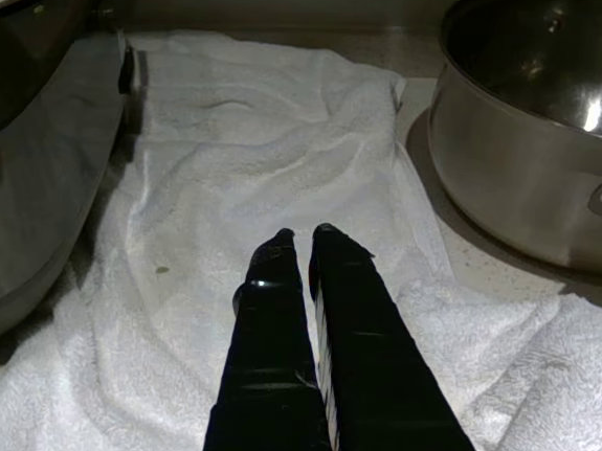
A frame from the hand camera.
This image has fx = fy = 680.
1. Give me the range from the camera to the spot at <106, 311>.
[A] 0.394 metres [B] 0.195 metres [C] 0.798 metres [D] 0.096 metres
A
2. What's the distance between the spot at <34, 97> and the spot at <508, 176>?
[A] 0.288 metres [B] 0.115 metres [C] 0.455 metres [D] 0.182 metres
A
3. Which would the camera see as farther away: the spot at <34, 97> or the spot at <1, 360>?
[A] the spot at <1, 360> [B] the spot at <34, 97>
A
4. Does the spot at <508, 176> lie farther from the camera than the spot at <17, 429>?
[A] Yes [B] No
A
5. Work out how far the spot at <448, 292> is from the camera's viewpoint.
[A] 0.250 metres [B] 0.642 metres [C] 0.400 metres [D] 0.156 metres
C
6. If I'm looking through this camera, how far away is the spot at <310, 210>?
[A] 0.166 metres [B] 0.285 metres [C] 0.491 metres [D] 0.096 metres
C
7. Can you estimate how far the spot at <448, 292> is from the spot at <1, 360>?
[A] 0.156 metres [B] 0.263 metres
B
